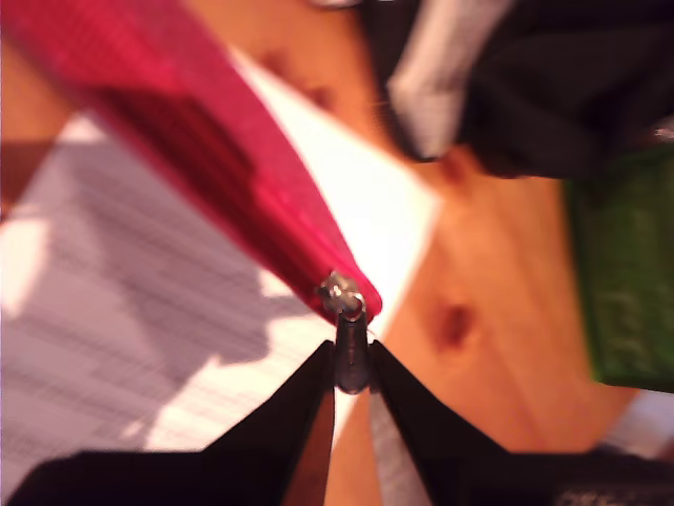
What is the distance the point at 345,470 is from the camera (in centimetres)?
29.5

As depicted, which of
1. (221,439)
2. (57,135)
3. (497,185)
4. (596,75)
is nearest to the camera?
(221,439)

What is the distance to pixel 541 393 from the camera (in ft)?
1.18

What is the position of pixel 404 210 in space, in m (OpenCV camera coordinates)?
(0.040, -0.030, 0.316)

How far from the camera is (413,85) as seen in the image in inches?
12.10

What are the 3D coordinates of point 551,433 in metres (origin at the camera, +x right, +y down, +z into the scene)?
(0.157, 0.135, 0.364)

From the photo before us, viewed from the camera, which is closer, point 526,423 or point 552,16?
point 552,16

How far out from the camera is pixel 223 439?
0.270ft

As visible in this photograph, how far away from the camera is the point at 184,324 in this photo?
0.854ft

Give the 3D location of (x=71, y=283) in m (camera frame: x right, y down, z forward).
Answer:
(-0.137, 0.014, 0.240)

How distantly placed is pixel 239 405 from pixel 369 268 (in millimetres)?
113

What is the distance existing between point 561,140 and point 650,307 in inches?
5.27

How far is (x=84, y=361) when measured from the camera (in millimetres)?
241

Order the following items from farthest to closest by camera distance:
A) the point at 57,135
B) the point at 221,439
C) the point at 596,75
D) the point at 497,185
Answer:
the point at 497,185 > the point at 596,75 > the point at 57,135 > the point at 221,439

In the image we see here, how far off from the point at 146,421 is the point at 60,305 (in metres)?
0.07

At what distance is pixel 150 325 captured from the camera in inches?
9.97

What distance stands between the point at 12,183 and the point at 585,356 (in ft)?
1.31

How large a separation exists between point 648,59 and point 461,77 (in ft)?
0.34

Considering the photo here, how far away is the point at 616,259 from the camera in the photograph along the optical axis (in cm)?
33.7

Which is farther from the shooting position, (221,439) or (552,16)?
(552,16)

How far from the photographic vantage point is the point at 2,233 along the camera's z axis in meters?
0.23

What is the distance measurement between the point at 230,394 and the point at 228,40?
20.0 cm

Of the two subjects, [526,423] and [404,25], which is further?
[526,423]
